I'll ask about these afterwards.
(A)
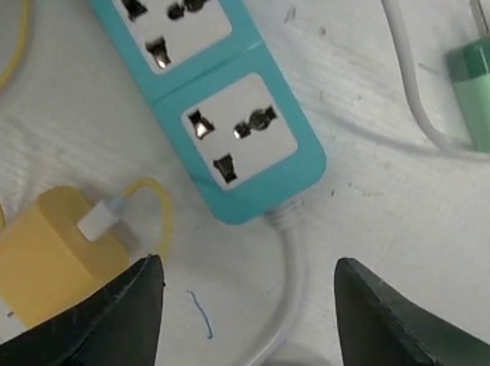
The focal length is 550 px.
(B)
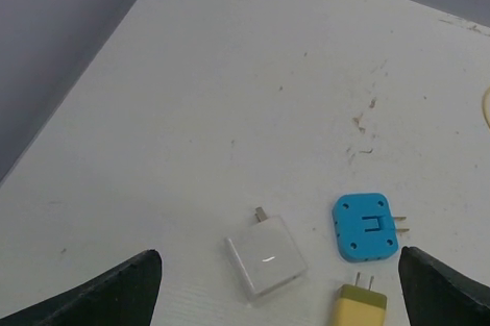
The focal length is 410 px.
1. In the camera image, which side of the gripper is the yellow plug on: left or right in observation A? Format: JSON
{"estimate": "left"}
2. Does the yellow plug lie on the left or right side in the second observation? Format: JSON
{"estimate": "right"}
